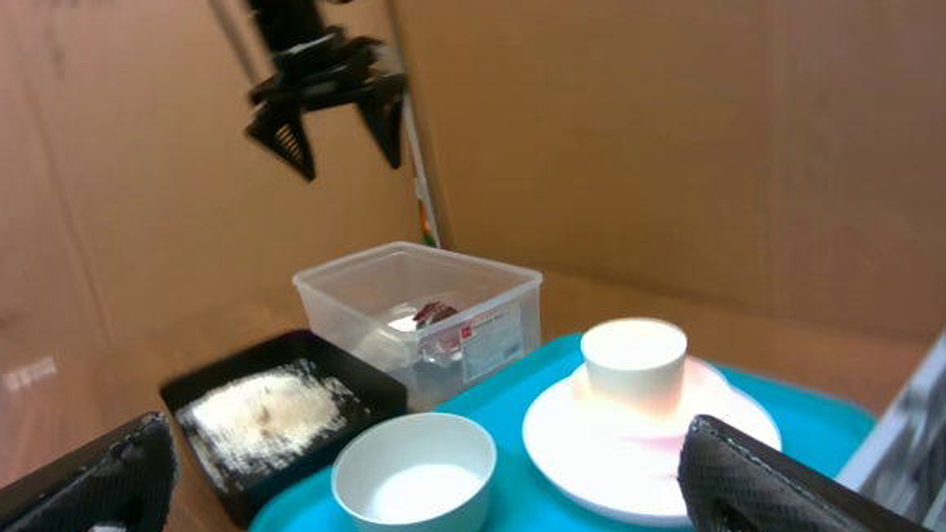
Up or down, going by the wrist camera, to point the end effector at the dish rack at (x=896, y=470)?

I'd say down.

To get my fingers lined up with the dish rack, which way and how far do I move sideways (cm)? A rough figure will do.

Should be 24 cm right.

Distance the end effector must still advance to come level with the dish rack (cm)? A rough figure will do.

Something like 13 cm.

